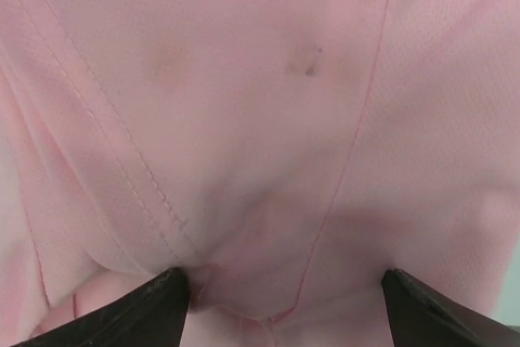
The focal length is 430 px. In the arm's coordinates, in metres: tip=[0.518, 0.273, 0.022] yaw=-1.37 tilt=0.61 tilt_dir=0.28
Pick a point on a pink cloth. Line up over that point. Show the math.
Pink cloth: at (285, 128)
Where the gripper would land: (284, 278)
Error right in the picture ≈ 0.001 m
Error up in the picture ≈ 0.051 m
Picture right, in the arm's axes = (cos(yaw), sin(yaw)) = (cos(-1.37), sin(-1.37)) = (0.199, -0.980)
Picture up, in the arm's axes = (-sin(yaw), cos(yaw)) = (0.980, 0.199)
Move = error right × picture right + error up × picture up = 0.001 × (0.199, -0.980) + 0.051 × (0.980, 0.199) = (0.050, 0.009) m
Goal = tip + move = (0.518, 0.273) + (0.050, 0.009) = (0.568, 0.282) m
Length of the move = √(0.050² + 0.009²) = 0.051 m
Lined up before the move (within 0.02 m)? 0.051 ≥ 0.02, so no
